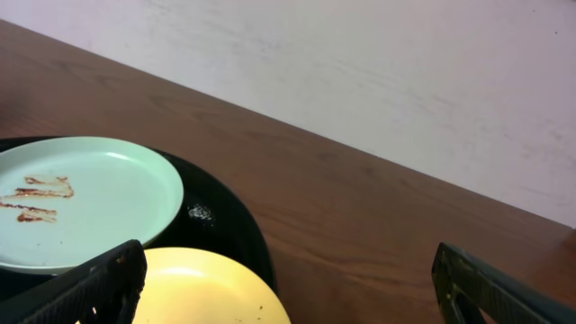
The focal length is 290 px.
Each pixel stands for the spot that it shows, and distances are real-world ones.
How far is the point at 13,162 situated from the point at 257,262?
26.0 cm

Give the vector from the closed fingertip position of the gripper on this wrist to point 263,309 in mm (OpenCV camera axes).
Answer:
(-17, 82, 135)

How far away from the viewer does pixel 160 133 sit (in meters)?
0.45

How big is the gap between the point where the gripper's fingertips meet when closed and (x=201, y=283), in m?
0.18

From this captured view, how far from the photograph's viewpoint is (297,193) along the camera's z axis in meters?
0.43

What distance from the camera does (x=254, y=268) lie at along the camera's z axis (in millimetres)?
279

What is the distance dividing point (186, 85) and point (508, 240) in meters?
0.67

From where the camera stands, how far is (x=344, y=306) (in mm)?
286

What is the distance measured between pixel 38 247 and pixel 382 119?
0.56 metres

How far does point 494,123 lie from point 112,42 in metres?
0.80

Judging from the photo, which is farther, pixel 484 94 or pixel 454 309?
pixel 484 94

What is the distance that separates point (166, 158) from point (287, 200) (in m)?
0.17

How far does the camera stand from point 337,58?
21.87 inches

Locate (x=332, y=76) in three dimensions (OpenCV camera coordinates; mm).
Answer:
(92, -166, 571)

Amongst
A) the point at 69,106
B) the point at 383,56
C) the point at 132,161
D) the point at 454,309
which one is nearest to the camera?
the point at 454,309

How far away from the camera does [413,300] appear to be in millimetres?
318

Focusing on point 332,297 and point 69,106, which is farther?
point 69,106

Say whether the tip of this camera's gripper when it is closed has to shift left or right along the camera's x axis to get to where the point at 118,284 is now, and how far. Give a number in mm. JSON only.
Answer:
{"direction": "left", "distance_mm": 47}

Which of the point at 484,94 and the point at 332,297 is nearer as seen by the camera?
the point at 332,297

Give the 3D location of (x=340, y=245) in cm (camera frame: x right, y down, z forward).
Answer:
(6.8, 10.4, 36.0)

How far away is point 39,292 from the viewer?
0.200ft

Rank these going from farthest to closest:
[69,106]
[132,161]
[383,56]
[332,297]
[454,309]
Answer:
[383,56] → [69,106] → [132,161] → [332,297] → [454,309]

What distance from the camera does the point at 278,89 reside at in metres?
0.59

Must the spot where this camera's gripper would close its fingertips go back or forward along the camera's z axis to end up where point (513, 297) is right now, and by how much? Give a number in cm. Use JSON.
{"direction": "back", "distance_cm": 3.1}

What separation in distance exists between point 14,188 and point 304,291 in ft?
0.97

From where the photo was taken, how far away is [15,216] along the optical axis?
26.1 centimetres

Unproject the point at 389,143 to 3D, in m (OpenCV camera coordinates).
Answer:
(0.221, -0.037, 0.622)
